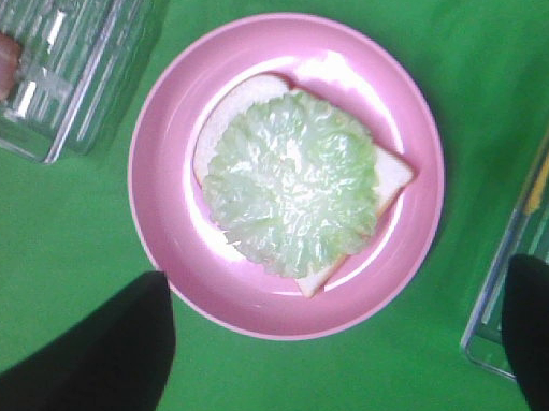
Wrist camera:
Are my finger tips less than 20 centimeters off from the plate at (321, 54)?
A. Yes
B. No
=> B
